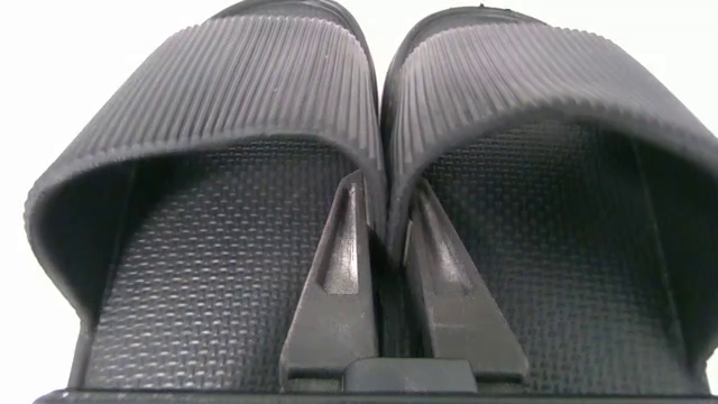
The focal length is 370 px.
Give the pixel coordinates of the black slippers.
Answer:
(269, 124)

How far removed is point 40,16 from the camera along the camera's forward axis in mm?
300

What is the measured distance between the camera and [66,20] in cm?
29.6
